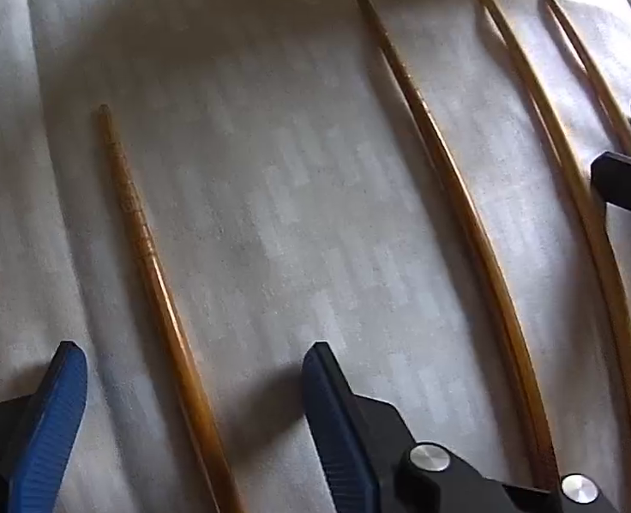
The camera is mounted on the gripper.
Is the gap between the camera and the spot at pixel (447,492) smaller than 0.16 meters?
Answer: yes
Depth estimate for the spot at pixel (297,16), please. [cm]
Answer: 14.7 centimeters
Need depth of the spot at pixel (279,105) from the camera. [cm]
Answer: 14.1 centimeters
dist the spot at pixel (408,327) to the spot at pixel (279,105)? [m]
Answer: 0.069 meters
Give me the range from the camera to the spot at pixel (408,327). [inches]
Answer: 5.5 inches
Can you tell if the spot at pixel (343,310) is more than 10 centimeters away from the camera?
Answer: yes
